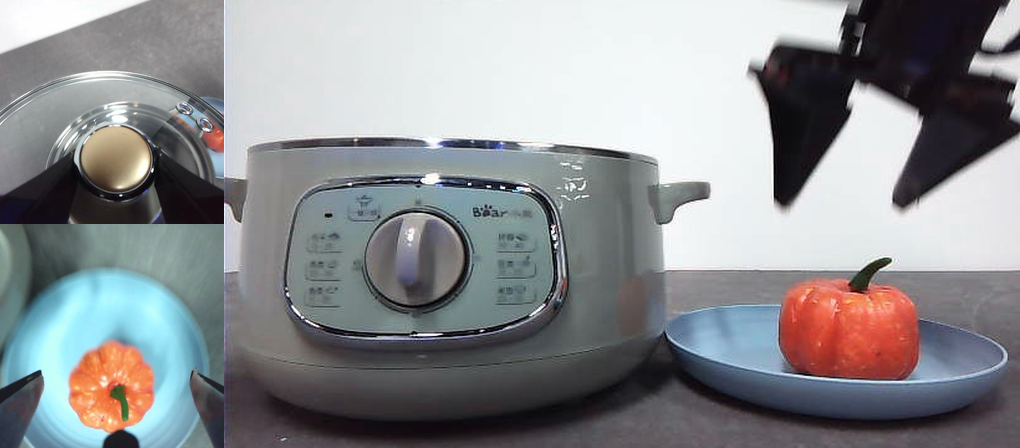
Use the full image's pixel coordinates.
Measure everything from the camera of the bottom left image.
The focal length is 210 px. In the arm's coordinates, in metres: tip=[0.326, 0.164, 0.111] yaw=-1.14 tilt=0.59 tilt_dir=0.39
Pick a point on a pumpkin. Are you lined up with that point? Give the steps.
Pumpkin: at (111, 384)
Spot straight below the gripper: (115, 377)
Error right in the image ≈ -0.003 m
Error up in the image ≈ -0.006 m
Image right, in the arm's axes = (cos(yaw), sin(yaw)) = (cos(-1.14), sin(-1.14)) = (0.418, -0.909)
Image up, in the arm's axes = (-sin(yaw), cos(yaw)) = (0.909, 0.418)
Move = error right × image right + error up × image up = -0.003 × (0.418, -0.909) + (-0.006) × (0.909, 0.418) = (-0.007, 0.000) m
New position = tip + move = (0.326, 0.164) + (-0.007, 0.000) = (0.319, 0.164) m
Distance to move = √((-0.007)² + 0.000²) = 0.007 m
Lined up (within 0.02 m)? 0.007 < 0.02, so yes
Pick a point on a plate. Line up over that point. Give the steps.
Plate: at (104, 308)
Spot straight below the gripper: (115, 377)
Error right in the image ≈ -0.012 m
Error up in the image ≈ 0.077 m
Image right, in the arm's axes = (cos(yaw), sin(yaw)) = (cos(-1.14), sin(-1.14)) = (0.418, -0.909)
Image up, in the arm's axes = (-sin(yaw), cos(yaw)) = (0.909, 0.418)
Move = error right × image right + error up × image up = -0.012 × (0.418, -0.909) + 0.077 × (0.909, 0.418) = (0.065, 0.043) m
New position = tip + move = (0.326, 0.164) + (0.065, 0.043) = (0.391, 0.207) m
Distance to move = √(0.065² + 0.043²) = 0.078 m
Lined up to begin with (within 0.02 m)? 0.078 ≥ 0.02, so no
